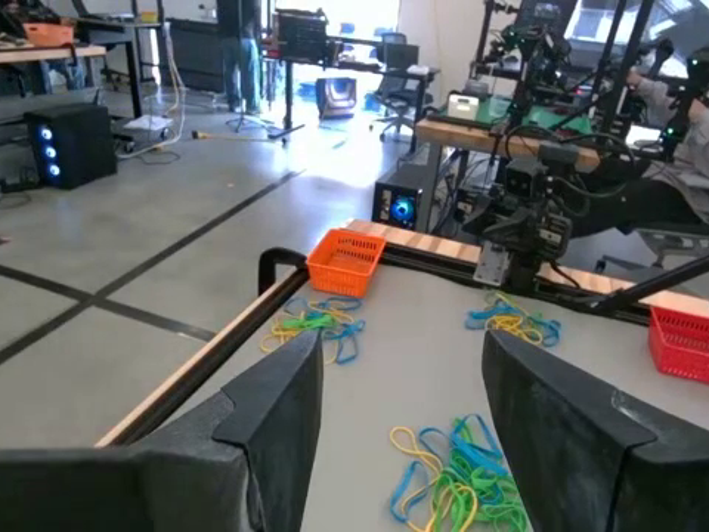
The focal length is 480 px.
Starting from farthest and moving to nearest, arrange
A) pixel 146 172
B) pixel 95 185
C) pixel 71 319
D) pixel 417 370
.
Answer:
pixel 146 172
pixel 95 185
pixel 71 319
pixel 417 370

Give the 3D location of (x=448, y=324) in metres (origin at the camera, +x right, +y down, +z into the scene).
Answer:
(0.152, 0.095, 0.772)

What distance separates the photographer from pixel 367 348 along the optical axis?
2.315ft

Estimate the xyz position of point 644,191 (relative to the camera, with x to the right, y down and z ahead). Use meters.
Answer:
(1.201, -0.308, 1.957)

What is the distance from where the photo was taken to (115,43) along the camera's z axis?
11.957ft

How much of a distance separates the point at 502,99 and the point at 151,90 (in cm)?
394.3

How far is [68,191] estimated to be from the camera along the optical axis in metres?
3.07

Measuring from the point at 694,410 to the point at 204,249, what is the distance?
232.9 cm

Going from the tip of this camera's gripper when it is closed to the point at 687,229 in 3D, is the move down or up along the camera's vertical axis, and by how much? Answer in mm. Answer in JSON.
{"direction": "up", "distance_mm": 168}

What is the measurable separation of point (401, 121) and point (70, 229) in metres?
2.87

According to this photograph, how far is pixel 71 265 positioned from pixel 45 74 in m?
1.44

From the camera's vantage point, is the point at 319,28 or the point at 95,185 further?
the point at 319,28

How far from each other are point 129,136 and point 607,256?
11.441 feet

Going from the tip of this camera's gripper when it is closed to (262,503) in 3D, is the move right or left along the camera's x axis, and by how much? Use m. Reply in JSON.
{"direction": "left", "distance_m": 0.024}

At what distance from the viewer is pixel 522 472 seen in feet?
0.28

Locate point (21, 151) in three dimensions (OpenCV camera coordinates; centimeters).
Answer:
(-215.8, -74.1, 309.4)

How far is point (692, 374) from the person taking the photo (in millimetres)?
696

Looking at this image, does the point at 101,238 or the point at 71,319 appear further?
the point at 101,238

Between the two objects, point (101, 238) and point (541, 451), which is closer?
point (541, 451)

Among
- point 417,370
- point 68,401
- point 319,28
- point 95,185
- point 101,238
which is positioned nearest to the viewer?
point 417,370

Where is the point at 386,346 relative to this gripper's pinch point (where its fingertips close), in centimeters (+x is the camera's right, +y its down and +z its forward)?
(3.6, 9.9, 60.0)

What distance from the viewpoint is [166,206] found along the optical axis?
9.858 feet

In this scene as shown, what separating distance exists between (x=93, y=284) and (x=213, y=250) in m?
0.60

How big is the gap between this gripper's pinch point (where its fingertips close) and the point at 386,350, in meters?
0.60

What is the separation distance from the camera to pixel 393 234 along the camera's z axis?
41.07 inches

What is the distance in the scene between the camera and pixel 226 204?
3.10m

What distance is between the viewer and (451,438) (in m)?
0.56
